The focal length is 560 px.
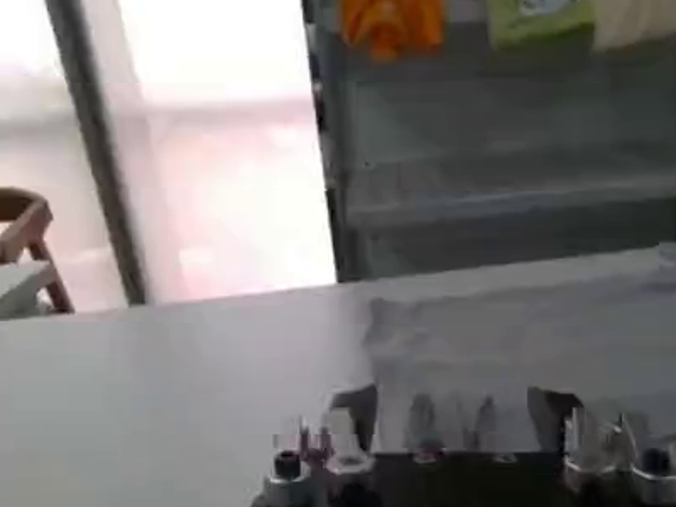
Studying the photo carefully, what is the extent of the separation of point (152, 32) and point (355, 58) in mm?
595

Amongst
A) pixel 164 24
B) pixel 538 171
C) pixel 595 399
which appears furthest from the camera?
pixel 164 24

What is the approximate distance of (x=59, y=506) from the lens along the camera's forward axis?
13.02 inches

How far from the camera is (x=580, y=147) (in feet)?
4.48

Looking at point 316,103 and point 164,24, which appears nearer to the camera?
point 316,103

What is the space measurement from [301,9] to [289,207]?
2.741 ft

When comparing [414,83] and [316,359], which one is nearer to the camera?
[316,359]

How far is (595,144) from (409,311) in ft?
3.68

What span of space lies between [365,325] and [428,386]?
0.12 m

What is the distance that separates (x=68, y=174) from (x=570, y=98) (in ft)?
4.66

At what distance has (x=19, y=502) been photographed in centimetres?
33.8

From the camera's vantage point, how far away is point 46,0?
1.57 meters

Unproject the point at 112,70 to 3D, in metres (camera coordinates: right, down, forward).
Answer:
(-0.601, -0.497, 1.625)

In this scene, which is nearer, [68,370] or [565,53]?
[68,370]

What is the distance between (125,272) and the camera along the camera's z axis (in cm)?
180.3

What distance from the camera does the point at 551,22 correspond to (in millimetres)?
953

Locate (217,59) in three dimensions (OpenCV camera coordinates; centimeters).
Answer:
(-31.8, -52.3, 158.3)

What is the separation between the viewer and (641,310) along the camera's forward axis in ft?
1.43

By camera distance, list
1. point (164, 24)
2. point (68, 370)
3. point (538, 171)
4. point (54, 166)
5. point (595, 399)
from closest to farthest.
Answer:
point (595, 399) → point (68, 370) → point (538, 171) → point (164, 24) → point (54, 166)

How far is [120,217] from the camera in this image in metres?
1.75

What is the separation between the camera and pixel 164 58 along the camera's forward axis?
159.9cm

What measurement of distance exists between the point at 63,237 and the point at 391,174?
1066 millimetres

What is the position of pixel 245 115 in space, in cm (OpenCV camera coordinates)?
(-24.8, -38.4, 162.1)
